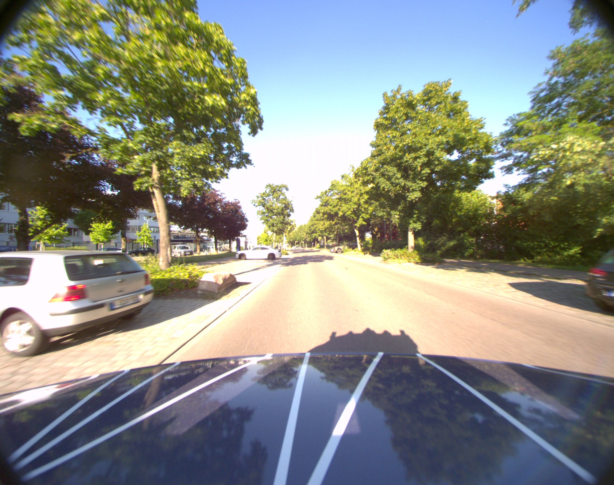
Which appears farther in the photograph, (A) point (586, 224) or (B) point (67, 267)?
(A) point (586, 224)

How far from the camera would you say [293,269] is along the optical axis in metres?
14.6

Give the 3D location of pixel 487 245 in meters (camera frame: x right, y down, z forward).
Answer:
(15.31, 0.04, 18.39)

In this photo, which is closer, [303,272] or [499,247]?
[303,272]

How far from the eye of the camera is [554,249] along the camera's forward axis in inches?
510

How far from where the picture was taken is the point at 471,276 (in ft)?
34.6

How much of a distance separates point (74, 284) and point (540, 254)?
66.8 feet

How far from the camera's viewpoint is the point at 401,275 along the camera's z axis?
11.8 m

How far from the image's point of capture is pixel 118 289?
3686mm

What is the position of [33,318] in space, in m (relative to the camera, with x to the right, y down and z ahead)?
(-3.61, 0.97, 2.83)

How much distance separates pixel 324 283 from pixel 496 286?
6.52 metres

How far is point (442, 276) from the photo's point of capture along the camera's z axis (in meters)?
11.0

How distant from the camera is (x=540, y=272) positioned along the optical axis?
1090 centimetres

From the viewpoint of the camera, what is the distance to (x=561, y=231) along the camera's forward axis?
12032 millimetres

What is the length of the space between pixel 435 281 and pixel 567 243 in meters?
10.4

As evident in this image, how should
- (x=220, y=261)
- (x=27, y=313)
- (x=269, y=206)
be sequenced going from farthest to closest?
(x=269, y=206) → (x=220, y=261) → (x=27, y=313)

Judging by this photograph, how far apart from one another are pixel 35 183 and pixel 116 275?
45.8 ft

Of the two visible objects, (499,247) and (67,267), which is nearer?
(67,267)

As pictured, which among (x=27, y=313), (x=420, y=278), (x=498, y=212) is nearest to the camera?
(x=27, y=313)

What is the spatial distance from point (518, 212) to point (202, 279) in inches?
727

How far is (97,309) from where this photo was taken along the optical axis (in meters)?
3.33

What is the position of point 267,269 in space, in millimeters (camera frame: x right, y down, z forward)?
(-2854, 1678, 14921)

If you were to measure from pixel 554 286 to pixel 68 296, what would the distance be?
1324cm
